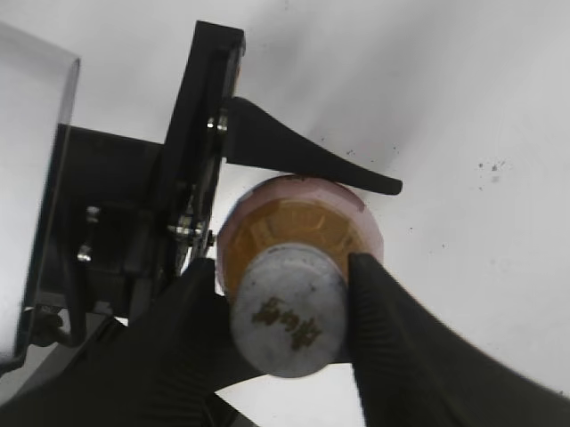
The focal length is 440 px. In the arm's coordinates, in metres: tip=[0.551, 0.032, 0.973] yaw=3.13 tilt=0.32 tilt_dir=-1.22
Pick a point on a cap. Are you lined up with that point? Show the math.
Cap: at (287, 321)
Going straight down, the gripper lands at: (282, 289)
Error right in the image ≈ 0.003 m
Error up in the image ≈ -0.001 m
Image right, in the arm's axes = (cos(yaw), sin(yaw)) = (cos(3.13), sin(3.13)) = (-1.000, 0.012)
Image up, in the arm's axes = (-sin(yaw), cos(yaw)) = (-0.012, -1.000)
Move = error right · image right + error up · image up = 0.003 · (-1.000, 0.012) + (-0.001) · (-0.012, -1.000) = (-0.003, 0.001) m
Target = tip + move = (0.551, 0.032) + (-0.003, 0.001) = (0.548, 0.033) m
Distance to move = √((-0.003)² + 0.001²) = 0.003 m
Lined up (within 0.02 m)? 0.003 < 0.02, so yes
